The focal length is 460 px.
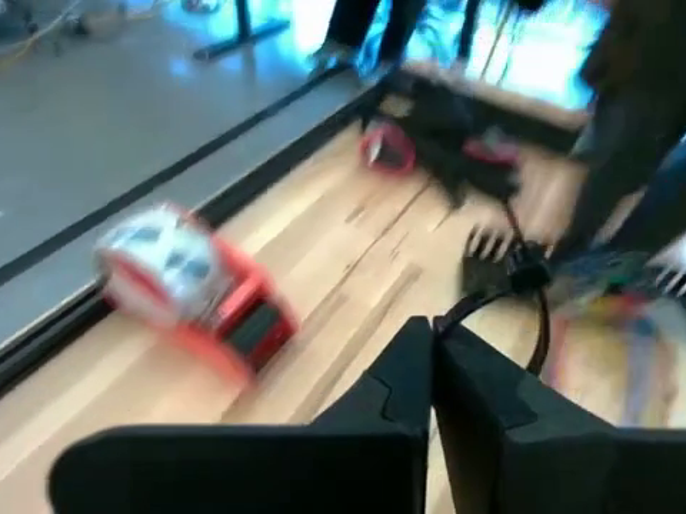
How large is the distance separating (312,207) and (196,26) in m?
3.24

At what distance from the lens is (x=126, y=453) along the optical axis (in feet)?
0.12

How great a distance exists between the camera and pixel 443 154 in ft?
1.80

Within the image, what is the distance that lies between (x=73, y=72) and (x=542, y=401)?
319.7 centimetres

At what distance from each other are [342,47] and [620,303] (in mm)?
2697

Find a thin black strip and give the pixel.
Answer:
(486, 296)

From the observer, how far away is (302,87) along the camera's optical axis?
2684 mm

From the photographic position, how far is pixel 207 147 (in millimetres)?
2208

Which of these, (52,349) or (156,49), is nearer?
(52,349)

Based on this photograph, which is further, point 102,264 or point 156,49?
point 156,49

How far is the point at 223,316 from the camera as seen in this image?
0.34 m

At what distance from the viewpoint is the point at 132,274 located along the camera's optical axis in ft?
1.15

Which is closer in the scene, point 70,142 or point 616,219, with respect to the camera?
point 616,219

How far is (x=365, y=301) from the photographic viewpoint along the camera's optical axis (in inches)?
16.82

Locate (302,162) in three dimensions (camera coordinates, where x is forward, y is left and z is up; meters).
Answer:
(0.580, 0.049, 0.117)

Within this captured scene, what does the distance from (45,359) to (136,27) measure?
3407mm

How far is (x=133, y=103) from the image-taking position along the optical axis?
2.48 meters

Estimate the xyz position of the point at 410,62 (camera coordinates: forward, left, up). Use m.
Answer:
(0.774, -0.116, 0.329)
